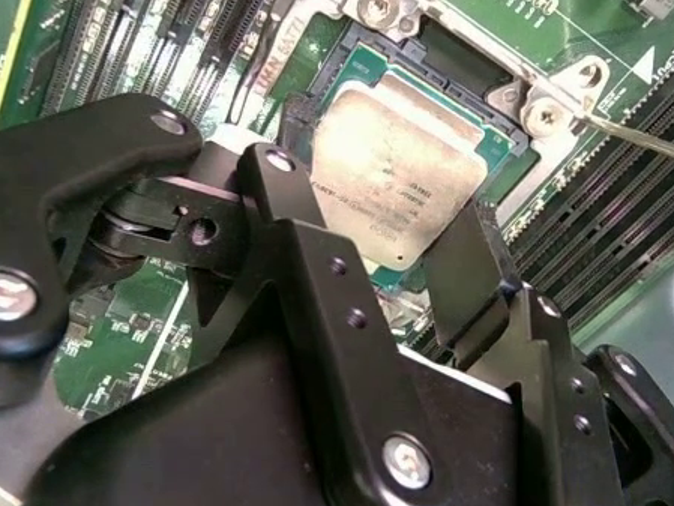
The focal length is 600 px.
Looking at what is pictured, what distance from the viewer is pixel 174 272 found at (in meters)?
0.17

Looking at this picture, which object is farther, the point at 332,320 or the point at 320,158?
the point at 320,158

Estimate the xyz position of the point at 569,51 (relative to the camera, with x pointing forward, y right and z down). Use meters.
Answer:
(0.137, 0.053, -0.046)

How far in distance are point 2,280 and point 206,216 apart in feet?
0.15

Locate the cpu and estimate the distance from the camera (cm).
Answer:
(400, 176), 14.9 cm

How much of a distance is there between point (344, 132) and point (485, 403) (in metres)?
0.07

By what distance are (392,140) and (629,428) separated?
7.9 centimetres

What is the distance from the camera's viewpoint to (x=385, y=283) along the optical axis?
0.562ft

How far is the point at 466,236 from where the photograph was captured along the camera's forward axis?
15.2 cm

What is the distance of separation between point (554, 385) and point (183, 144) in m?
0.08

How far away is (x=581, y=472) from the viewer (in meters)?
0.08

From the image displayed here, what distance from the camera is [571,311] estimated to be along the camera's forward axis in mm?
181

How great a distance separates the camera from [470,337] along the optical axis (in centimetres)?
13.5

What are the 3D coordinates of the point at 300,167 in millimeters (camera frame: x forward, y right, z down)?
(121, -7, -17)

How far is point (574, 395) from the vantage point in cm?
9.7

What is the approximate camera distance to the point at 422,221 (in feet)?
0.52

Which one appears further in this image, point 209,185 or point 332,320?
point 209,185

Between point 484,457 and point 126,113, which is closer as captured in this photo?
point 484,457
